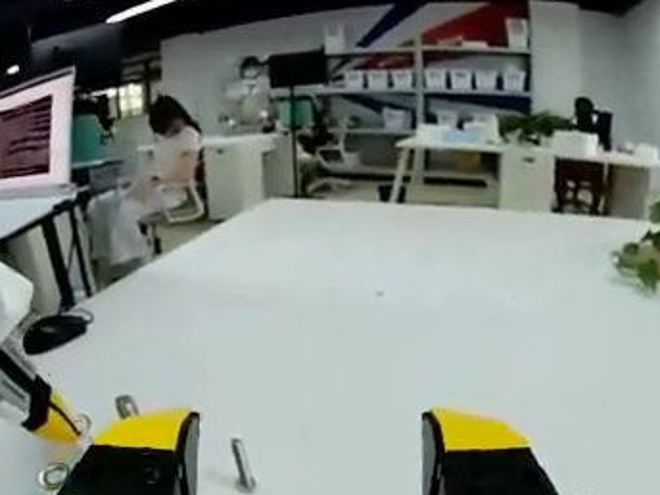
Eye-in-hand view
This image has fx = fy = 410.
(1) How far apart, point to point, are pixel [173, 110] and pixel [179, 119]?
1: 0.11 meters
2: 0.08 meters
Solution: 2
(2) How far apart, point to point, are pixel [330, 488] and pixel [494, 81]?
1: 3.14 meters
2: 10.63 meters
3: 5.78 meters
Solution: 3
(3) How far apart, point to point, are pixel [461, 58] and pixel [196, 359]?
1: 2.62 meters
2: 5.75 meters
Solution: 2
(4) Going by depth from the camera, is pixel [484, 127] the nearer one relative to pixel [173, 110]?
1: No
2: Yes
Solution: 1
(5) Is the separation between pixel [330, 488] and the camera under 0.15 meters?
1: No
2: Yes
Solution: 1
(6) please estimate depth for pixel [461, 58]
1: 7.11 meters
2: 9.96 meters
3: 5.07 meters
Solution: 3
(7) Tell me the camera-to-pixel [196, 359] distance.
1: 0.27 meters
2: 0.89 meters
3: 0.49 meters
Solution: 3
